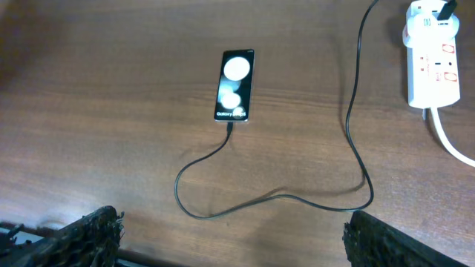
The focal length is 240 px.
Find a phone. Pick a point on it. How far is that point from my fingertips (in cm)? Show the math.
Where the fingertips would meet: at (234, 221), depth ≈ 9.5 cm
Phone: at (233, 96), depth ≈ 49.5 cm
Forward = object depth - fingertip depth = 49.5 - 9.5 = 40.0 cm
Right of the fingertips ≈ -0.4 cm
Down from the fingertips ≈ -11.0 cm
Total distance = √(forward² + right² + down²) = √(40.0² + (-0.4)² + (-11.0)²) = 41.5 cm
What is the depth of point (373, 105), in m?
0.427
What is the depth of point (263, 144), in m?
0.451
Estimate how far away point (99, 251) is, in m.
0.083
